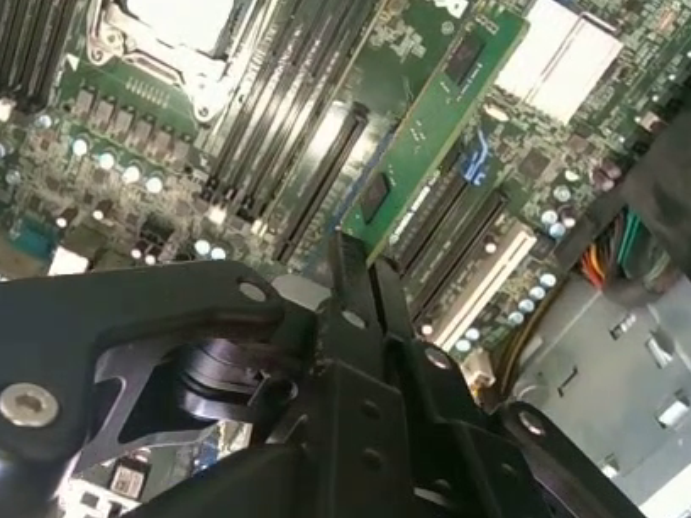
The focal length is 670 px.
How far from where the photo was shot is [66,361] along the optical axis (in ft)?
0.263

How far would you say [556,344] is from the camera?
1.149 ft

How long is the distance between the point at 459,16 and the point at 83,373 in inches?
10.72

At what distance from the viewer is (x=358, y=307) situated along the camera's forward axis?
13.3cm

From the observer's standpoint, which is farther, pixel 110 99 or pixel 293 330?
pixel 110 99

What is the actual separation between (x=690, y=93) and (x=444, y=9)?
0.118 metres

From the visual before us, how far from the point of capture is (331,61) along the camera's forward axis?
12.51 inches

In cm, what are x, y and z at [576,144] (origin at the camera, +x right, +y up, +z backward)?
(11.0, 5.4, -33.1)

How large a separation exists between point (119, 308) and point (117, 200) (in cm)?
27.8

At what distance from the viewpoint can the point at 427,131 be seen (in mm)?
174

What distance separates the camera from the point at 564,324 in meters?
0.350

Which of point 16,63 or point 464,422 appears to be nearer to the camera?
point 464,422

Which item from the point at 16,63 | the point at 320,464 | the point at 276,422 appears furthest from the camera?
the point at 16,63

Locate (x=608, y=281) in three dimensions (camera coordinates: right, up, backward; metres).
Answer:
(0.119, -0.011, -0.310)

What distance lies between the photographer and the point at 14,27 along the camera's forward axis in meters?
0.314

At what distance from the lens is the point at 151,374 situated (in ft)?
0.357

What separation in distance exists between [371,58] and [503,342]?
17.3cm

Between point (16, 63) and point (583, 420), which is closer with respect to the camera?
point (583, 420)

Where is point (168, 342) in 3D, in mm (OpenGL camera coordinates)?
(-27, -13, -100)

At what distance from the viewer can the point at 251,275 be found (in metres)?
0.123

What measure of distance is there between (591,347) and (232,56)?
216 mm

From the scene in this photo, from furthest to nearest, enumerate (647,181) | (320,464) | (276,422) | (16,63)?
1. (16,63)
2. (647,181)
3. (276,422)
4. (320,464)

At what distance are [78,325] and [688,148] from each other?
10.46 inches
